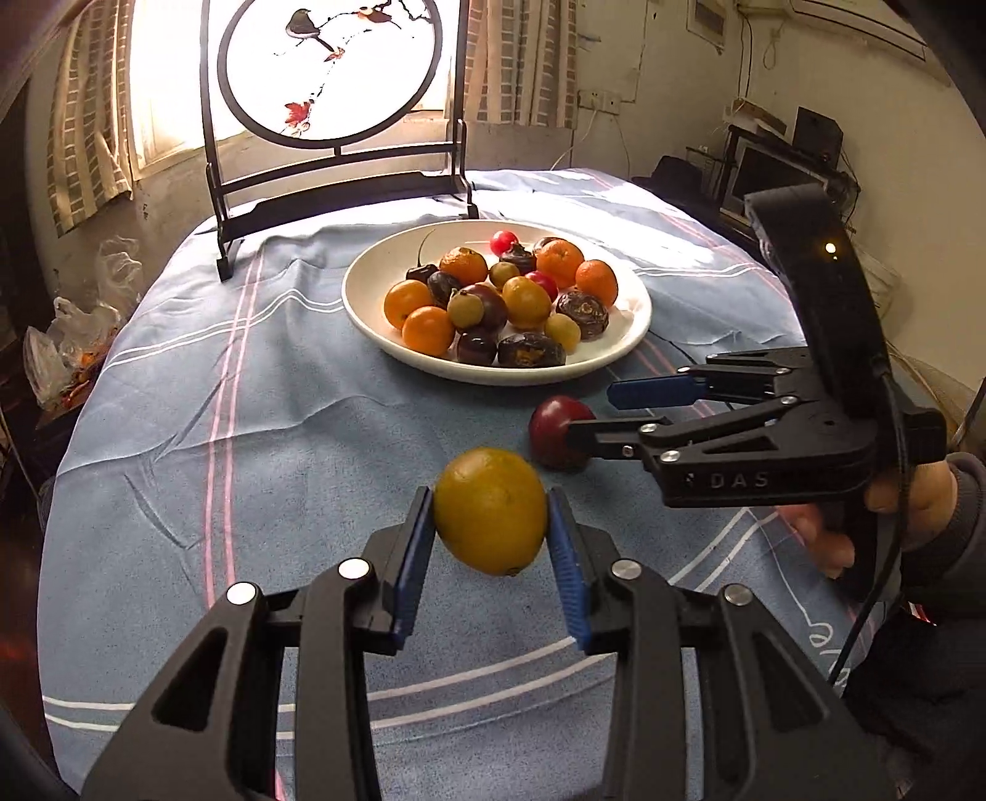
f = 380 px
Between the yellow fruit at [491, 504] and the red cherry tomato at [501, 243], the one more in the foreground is the yellow fruit.
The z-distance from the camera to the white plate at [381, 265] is 33 cm.
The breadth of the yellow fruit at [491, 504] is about 3 cm.
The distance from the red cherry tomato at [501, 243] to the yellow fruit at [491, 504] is 32 cm.
